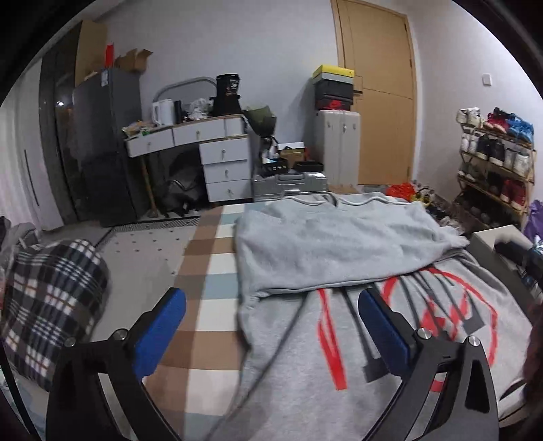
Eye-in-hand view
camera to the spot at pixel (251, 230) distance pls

~441mm

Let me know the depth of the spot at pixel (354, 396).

~173mm

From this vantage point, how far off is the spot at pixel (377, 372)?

~194mm

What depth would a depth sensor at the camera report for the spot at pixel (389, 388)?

~170mm

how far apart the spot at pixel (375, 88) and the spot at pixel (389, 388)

~2175mm

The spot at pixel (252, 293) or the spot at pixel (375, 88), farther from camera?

the spot at pixel (375, 88)

